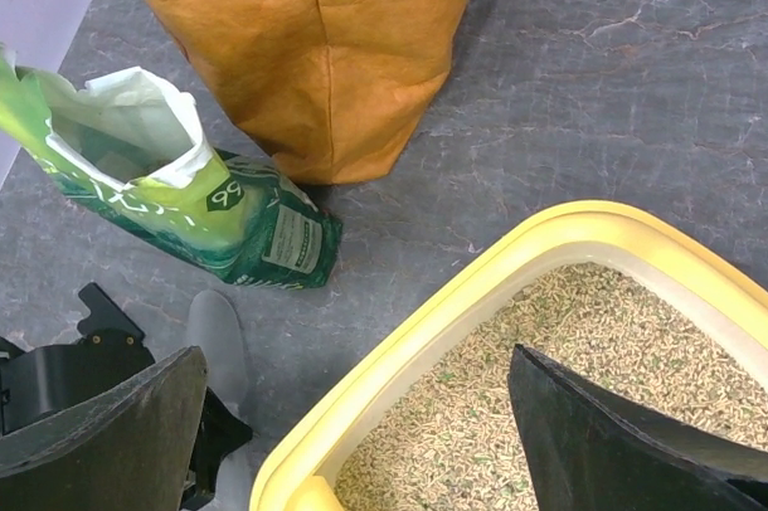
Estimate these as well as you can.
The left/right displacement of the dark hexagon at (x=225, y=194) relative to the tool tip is 8 centimeters left.
